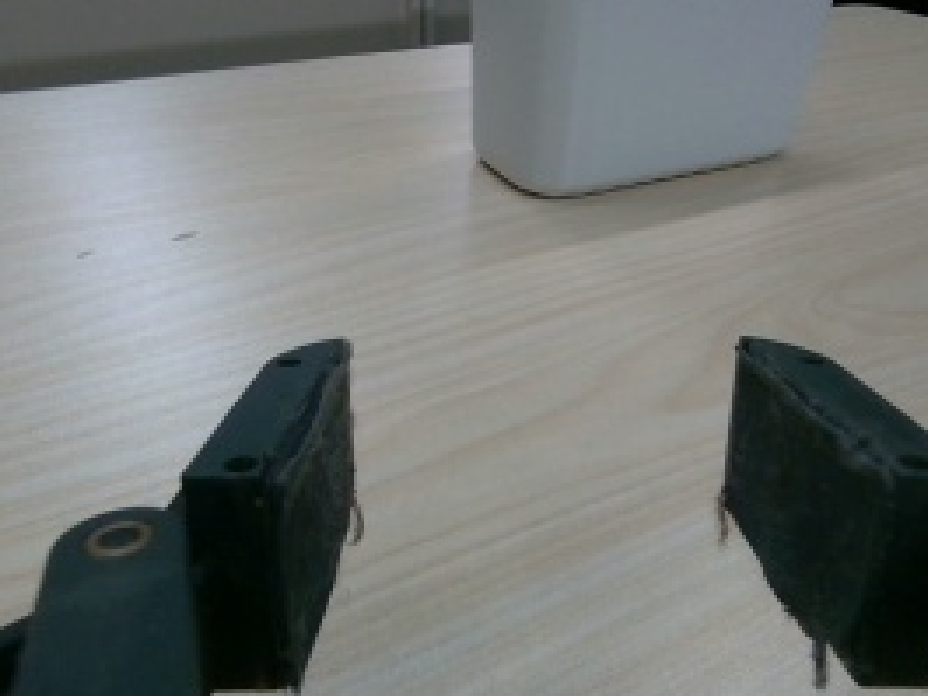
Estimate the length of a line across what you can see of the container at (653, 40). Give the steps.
Physical span ~ 14.1 cm
Opposite edges: (474, 59), (814, 59)
Span in pixels = 814 - 474 = 340 px
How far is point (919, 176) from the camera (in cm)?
33.8
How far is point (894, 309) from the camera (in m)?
0.247
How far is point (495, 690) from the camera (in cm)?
13.4
